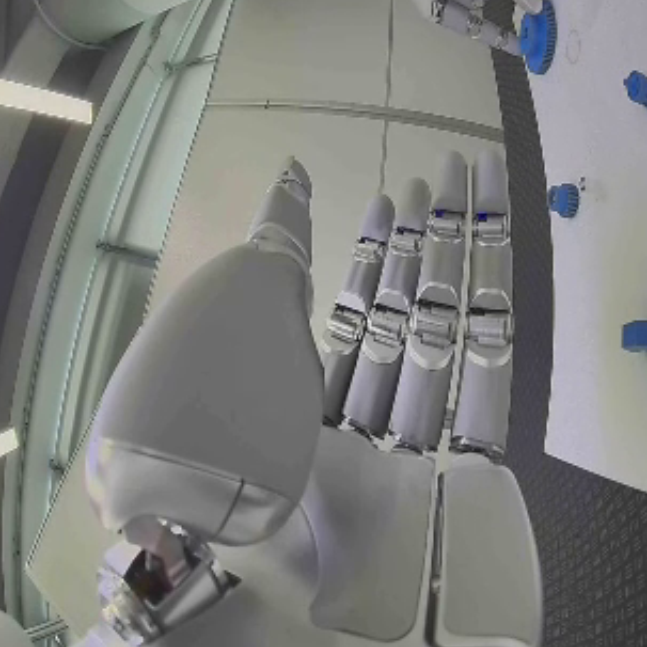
The distance from the camera to point [30, 250] minus the distance to point [481, 118] comes out to 0.197 m.
In this image, the depth of point [419, 56] is roughly 0.996 m.
The range from the camera to point [396, 80] is 1.005 m.
The image puts point [287, 5] at a depth of 1.139 m.
